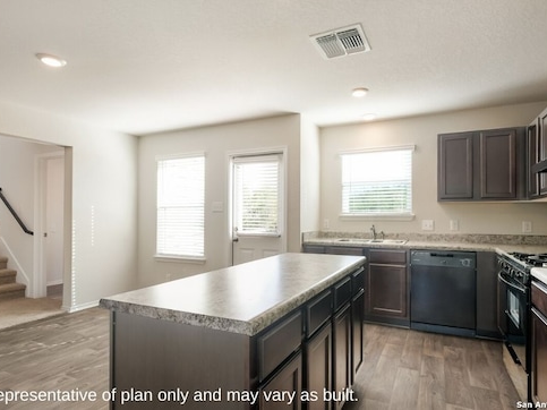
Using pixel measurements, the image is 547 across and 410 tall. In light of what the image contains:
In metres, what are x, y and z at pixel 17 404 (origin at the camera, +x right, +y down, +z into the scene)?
(-1.74, 1.36, 2.36)

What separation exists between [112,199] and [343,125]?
142 inches

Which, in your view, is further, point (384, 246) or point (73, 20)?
point (384, 246)

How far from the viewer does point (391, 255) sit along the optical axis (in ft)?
12.2

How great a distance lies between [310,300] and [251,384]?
21.2 inches

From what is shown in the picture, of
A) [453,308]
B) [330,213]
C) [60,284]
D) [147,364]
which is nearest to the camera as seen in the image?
[147,364]

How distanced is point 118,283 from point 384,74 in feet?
15.5

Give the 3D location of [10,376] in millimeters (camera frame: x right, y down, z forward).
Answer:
(-2091, 1371, 2762)

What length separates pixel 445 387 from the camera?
2.43m

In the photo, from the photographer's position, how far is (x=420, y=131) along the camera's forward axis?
4171 mm

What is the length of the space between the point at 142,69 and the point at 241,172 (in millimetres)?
1978

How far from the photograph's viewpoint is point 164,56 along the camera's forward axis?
2.71 meters

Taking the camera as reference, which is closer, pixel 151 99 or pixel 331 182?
pixel 151 99

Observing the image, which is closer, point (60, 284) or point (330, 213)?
point (330, 213)

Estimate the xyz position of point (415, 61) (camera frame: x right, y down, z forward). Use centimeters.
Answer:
(118, -119, 269)

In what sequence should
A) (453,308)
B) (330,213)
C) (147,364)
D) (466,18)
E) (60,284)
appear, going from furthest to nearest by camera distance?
(60,284)
(330,213)
(453,308)
(466,18)
(147,364)

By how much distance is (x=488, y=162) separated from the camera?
3.49 meters

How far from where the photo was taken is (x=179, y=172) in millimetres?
5181

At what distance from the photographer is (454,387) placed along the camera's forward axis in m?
2.42

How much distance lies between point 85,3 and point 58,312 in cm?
390

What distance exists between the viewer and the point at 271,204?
439 cm

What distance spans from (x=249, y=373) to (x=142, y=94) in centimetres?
330

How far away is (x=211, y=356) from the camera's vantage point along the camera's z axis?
1.20 meters
